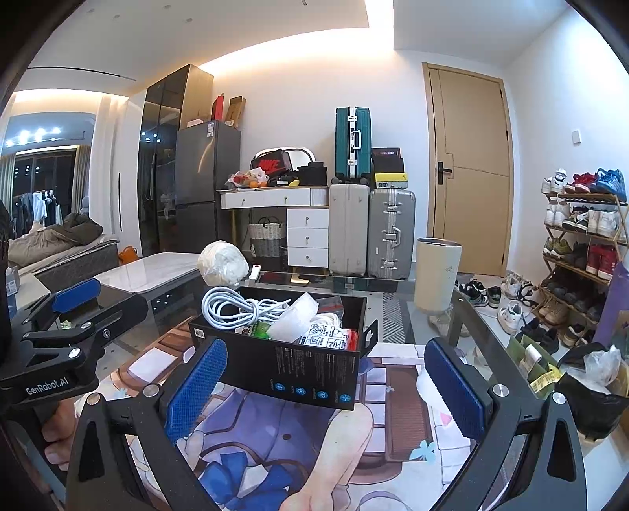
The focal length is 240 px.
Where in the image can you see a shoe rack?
(582, 244)

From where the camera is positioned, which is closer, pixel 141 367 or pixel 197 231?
pixel 141 367

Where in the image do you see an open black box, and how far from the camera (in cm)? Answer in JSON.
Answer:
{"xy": [303, 374], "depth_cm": 20.2}

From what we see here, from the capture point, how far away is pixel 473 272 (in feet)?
6.85

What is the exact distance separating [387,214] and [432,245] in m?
1.37

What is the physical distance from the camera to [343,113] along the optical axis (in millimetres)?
1550

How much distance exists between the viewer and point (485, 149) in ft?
5.58

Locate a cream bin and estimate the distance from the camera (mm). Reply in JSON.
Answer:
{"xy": [436, 271], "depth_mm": 369}

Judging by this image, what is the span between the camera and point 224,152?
189.2 centimetres

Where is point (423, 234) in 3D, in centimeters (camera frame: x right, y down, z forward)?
(90.4, -34.9, 209.4)

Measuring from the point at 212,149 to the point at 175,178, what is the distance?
52.5 cm

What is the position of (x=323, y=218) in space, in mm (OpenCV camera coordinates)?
(-19, -408, 1793)

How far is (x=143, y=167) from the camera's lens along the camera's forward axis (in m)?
2.04

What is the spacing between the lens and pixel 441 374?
0.08m

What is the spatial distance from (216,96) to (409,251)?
273.3 cm

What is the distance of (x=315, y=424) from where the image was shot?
0.615 feet

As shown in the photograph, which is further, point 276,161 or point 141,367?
point 276,161

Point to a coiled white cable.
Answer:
(236, 307)

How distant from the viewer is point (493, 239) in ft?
6.37

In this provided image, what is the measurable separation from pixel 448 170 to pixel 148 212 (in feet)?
10.58

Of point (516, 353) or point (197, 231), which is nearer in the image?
point (516, 353)

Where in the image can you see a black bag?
(590, 397)
